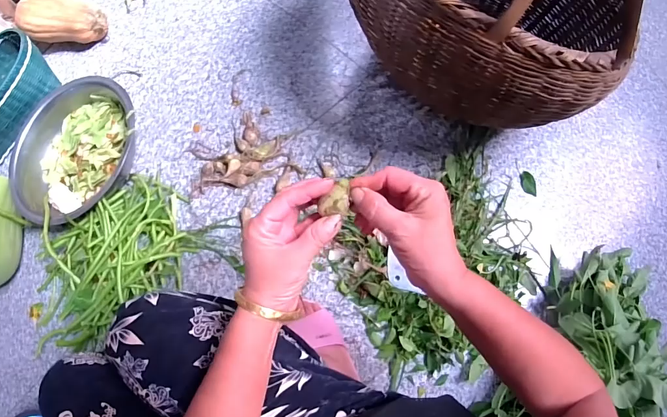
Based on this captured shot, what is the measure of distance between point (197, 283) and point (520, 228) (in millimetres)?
635

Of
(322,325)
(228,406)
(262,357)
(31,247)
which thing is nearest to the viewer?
(228,406)

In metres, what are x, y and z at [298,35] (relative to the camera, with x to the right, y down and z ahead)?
(-0.064, -0.388, 0.831)

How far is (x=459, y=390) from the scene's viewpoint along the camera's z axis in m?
0.66

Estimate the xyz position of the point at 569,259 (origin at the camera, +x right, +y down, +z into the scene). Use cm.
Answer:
(49.0, 8.2, 71.4)

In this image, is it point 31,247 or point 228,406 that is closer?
point 228,406

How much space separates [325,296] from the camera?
0.70 metres

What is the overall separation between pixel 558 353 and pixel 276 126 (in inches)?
25.30

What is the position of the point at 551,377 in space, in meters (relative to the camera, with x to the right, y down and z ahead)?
(0.196, 0.134, 0.287)

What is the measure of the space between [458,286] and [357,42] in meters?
0.67

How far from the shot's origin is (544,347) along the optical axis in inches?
11.52

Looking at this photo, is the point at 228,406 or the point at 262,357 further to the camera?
the point at 262,357

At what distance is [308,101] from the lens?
0.79 metres

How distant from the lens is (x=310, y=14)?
33.22 inches

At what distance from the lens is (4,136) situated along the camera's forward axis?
716 mm

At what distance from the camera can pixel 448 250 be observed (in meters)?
0.31

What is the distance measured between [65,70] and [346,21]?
0.71 meters

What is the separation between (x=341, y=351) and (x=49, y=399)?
45.9 centimetres

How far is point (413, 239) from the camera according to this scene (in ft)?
1.00

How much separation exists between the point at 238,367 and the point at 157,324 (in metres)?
0.10

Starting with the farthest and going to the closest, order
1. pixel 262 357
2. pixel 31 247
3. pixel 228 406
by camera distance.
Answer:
pixel 31 247
pixel 262 357
pixel 228 406

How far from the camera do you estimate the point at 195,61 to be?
2.704 feet
